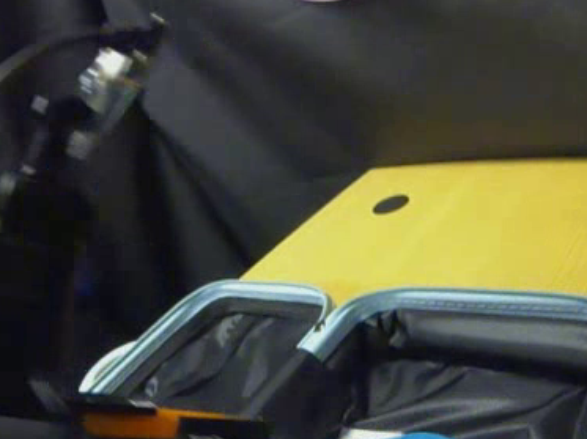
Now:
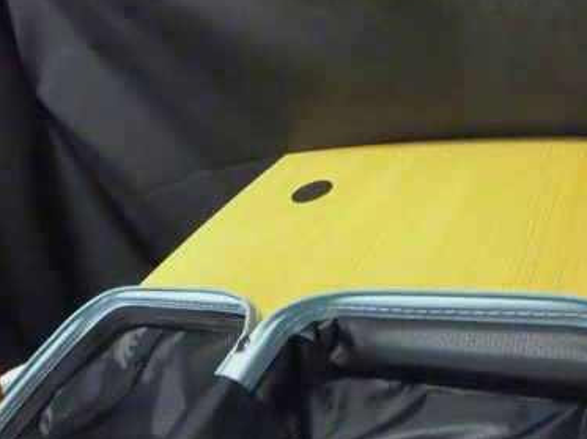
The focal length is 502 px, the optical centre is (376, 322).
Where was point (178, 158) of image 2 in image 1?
[273, 170]
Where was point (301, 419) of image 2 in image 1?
[362, 388]
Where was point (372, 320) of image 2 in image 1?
[422, 311]
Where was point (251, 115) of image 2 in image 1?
[337, 134]
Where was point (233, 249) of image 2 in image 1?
[320, 252]
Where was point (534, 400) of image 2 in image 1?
[545, 380]
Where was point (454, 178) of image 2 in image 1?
[514, 194]
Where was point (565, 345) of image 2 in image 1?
[569, 335]
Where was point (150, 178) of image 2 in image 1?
[248, 188]
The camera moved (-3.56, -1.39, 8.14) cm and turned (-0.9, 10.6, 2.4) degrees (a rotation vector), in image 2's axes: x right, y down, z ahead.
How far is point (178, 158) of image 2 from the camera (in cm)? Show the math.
Same point in image 1: (273, 170)
Lens distortion: too large to triangulate
Depth by eye ≈ 77.2 cm
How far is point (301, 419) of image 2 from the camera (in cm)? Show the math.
Same point in image 1: (362, 388)
Lens distortion: too large to triangulate
Depth by eye ≈ 32.8 cm
